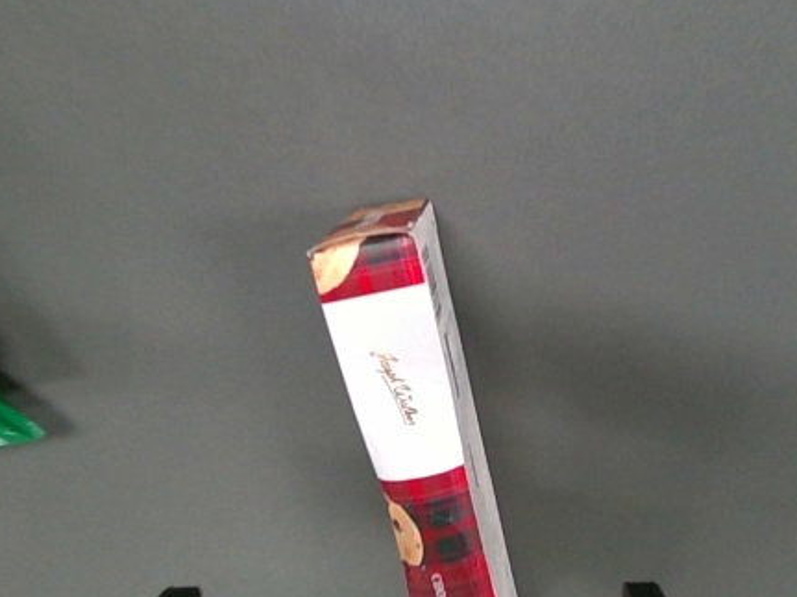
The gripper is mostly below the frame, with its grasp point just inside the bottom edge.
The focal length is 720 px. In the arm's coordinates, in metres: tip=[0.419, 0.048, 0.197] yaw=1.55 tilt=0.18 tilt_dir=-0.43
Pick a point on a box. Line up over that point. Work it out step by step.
Box: pixel (418, 459)
Spot straight below the gripper: (447, 401)
Offset right in the image ≈ -0.012 m
Offset up in the image ≈ -0.023 m
Image right, in the arm's axes = (cos(yaw), sin(yaw)) = (cos(1.55), sin(1.55)) = (0.021, 1.000)
Image up, in the arm's axes = (-sin(yaw), cos(yaw)) = (-1.000, 0.021)
Move = offset right × image right + offset up × image up = -0.012 × (0.021, 1.000) + (-0.023) × (-1.000, 0.021) = (0.023, -0.012) m
New position = tip + move = (0.419, 0.048) + (0.023, -0.012) = (0.442, 0.036) m
Length of the move = √(0.023² + (-0.012)²) = 0.026 m
Lined up already (within 0.02 m)? 0.026 ≥ 0.02, so no
